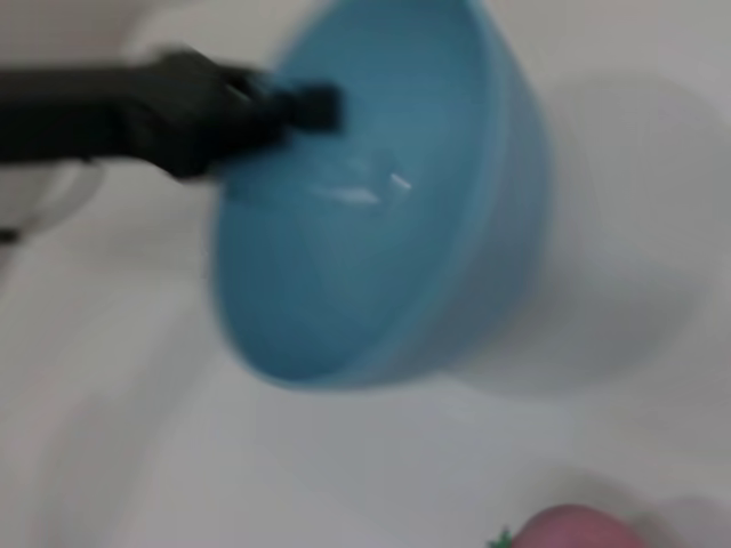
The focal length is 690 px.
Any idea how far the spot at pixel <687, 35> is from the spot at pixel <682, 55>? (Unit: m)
0.012 meters
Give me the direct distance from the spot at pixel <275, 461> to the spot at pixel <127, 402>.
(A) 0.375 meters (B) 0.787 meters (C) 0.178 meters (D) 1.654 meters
C
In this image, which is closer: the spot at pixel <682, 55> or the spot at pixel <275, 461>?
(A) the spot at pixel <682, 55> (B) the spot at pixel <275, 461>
A
